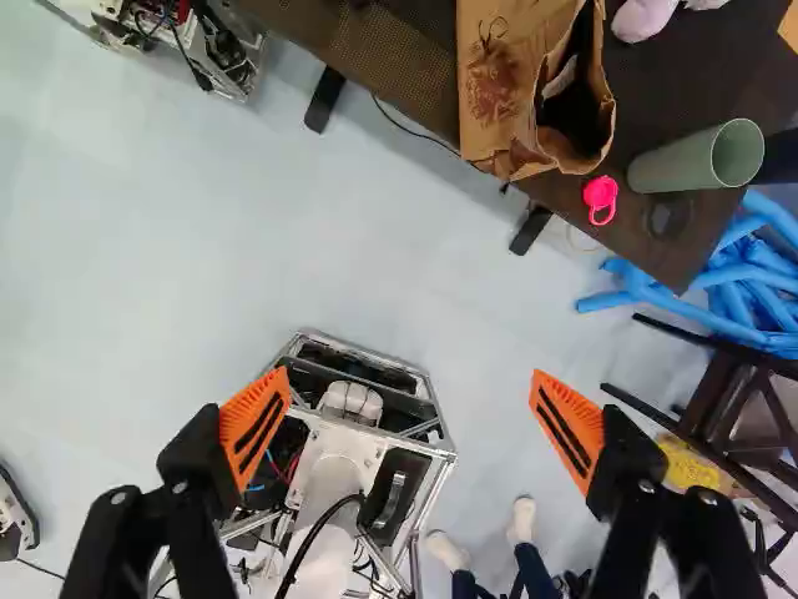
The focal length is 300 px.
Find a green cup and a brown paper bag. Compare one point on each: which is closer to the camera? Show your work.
Green cup: at (691, 162), depth ≈ 42.4 cm
Brown paper bag: at (541, 38), depth ≈ 33.8 cm
Comparison: 33.8 < 42.4
Answer: brown paper bag
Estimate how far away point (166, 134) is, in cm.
100.9
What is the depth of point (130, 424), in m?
1.246
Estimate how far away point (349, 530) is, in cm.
55.8
